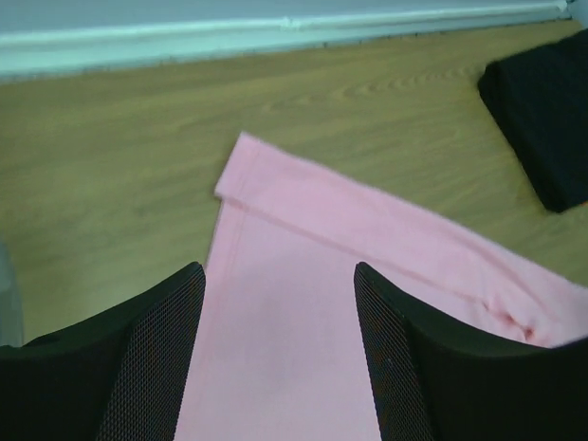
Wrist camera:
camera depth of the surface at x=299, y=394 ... 33.2 centimeters
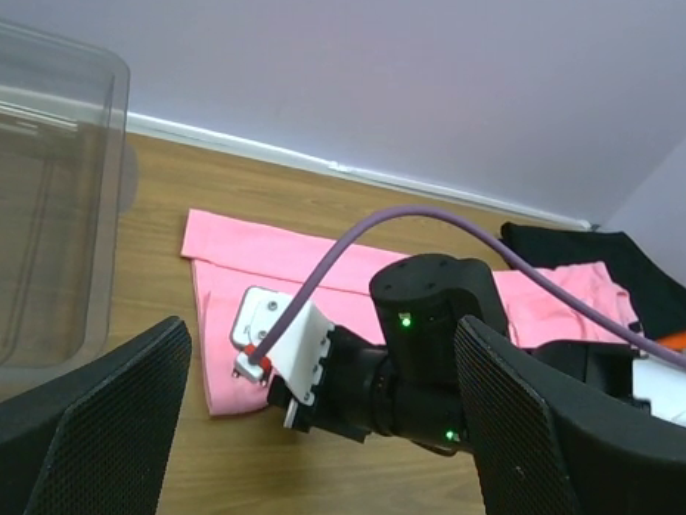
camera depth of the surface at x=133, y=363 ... 11.2 centimeters
